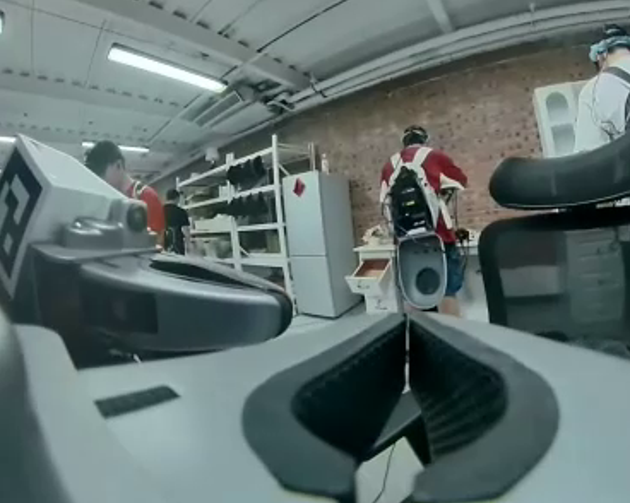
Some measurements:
Out of the surface at (536, 33) and the surface at (358, 298), closest to the camera is the surface at (536, 33).
Out of the surface at (392, 303) and the surface at (276, 88), closest to the camera is the surface at (392, 303).
The camera's distance to the surface at (356, 250) comes out to 237cm.
The range from the camera to the surface at (427, 60) is 177cm.
The camera's distance to the surface at (324, 190) comes out to 252cm.
The surface at (358, 298) and the surface at (324, 190) are 123cm apart.
